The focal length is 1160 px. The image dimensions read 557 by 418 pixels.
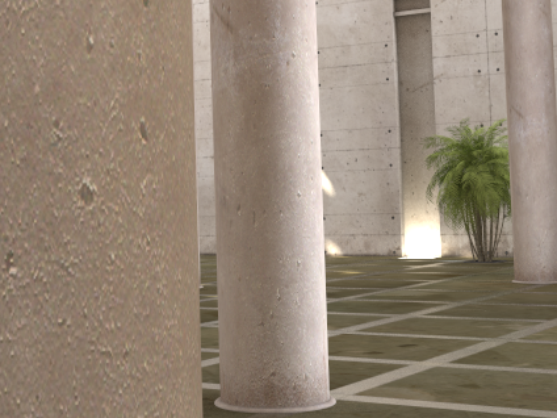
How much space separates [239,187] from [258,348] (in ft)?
3.76

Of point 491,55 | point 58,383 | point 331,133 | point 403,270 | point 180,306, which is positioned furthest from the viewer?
point 331,133

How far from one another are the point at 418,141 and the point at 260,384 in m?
20.8

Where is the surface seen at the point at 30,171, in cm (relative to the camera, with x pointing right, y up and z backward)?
(-45, 7, -210)

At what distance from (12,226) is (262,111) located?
6289 mm

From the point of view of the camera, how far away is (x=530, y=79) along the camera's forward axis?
19.5 m

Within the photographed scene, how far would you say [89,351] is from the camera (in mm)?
2149

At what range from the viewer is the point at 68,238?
2131mm

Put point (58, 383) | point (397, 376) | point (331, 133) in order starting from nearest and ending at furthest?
point (58, 383)
point (397, 376)
point (331, 133)

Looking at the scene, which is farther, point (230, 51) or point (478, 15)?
point (478, 15)

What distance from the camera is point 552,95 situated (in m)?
19.7

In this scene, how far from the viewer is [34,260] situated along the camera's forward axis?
2.10m

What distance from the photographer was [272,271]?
328 inches

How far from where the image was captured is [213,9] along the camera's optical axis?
8.55 metres

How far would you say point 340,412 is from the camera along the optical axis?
8333 millimetres

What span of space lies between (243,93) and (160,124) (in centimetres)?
611

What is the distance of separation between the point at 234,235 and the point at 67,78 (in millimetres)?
6316

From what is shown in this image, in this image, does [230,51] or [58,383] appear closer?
[58,383]

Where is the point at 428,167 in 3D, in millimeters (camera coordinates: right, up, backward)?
(3265, 921, -25840)

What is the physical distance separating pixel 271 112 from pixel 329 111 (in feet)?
70.3

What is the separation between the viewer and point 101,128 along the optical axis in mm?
2167

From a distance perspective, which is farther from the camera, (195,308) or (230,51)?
(230,51)

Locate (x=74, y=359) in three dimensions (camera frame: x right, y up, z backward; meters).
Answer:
(-0.37, -0.27, -2.14)
